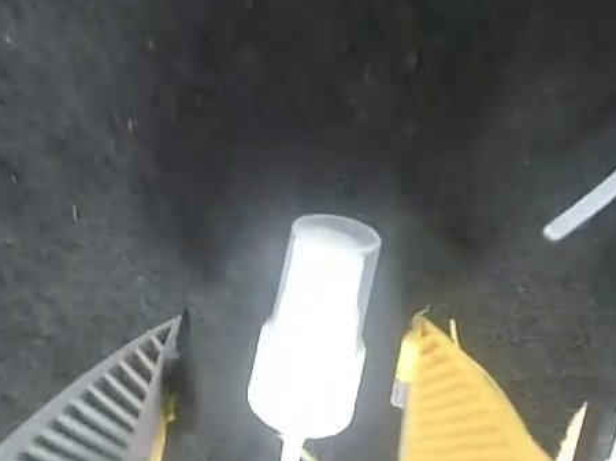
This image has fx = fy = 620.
Depth estimate for point (310, 170), please. Reply in plain English. Answer: It's roughly 13.1 centimeters from the lens.
dist point (51, 244) to point (529, 38)? Reply in plain English. Answer: About 10.7 centimeters apart.
Checking: how far is point (51, 244) from my camera right now? Reply in plain English. Answer: Point (51, 244) sits about 13.8 centimeters away.
What is the depth value of point (452, 251)? Reply in plain English. Answer: 13.7 centimeters, roughly.
If you stretched a string from point (411, 17) straight to point (516, 242), how long would it be? Reply in plain English. Answer: The distance is about 5.1 centimeters.
Depth estimate for point (516, 242), please. Reply in plain English. Answer: Its depth is about 13.6 centimeters.
